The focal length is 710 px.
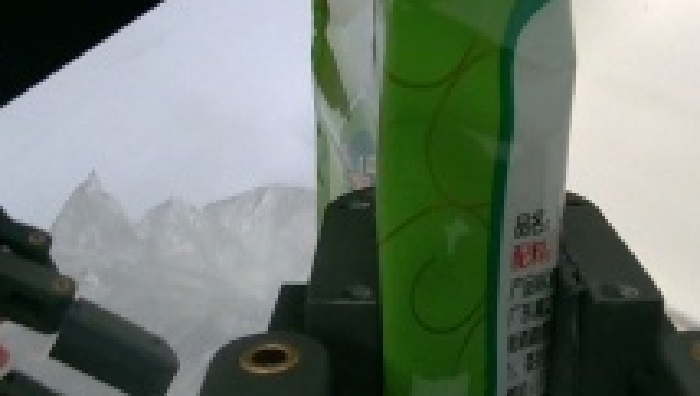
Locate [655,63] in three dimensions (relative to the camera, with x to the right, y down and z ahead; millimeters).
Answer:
(145, -64, 327)

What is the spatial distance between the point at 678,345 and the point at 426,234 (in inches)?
1.14

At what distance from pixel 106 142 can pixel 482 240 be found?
0.385m

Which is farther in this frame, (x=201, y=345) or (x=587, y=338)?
(x=201, y=345)

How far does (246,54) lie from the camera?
1.456 feet

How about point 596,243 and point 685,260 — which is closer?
point 596,243

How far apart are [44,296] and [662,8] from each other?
312 millimetres

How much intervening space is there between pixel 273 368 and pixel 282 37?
39.3cm

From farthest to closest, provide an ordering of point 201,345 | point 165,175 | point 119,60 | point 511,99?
point 119,60 → point 165,175 → point 201,345 → point 511,99

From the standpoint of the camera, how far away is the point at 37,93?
19.21 inches

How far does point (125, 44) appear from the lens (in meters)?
0.499

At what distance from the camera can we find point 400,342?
7.5cm

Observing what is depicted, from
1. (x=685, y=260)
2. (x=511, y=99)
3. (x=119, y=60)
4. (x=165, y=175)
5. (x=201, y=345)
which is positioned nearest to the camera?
(x=511, y=99)

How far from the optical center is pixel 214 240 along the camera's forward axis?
324 mm

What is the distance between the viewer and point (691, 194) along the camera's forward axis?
271mm

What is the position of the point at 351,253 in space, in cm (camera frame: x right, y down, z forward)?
(0.0, 0.7, 8.9)

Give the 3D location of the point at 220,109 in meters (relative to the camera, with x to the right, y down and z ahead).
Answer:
(-0.072, -0.049, 0.412)

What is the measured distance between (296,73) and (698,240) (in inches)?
9.49

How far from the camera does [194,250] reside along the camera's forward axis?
1.059 ft

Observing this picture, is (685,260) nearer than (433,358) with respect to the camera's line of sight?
No

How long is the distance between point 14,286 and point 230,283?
9.4 centimetres

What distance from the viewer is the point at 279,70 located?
0.422 meters

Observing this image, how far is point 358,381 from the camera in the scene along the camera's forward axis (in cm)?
7.8
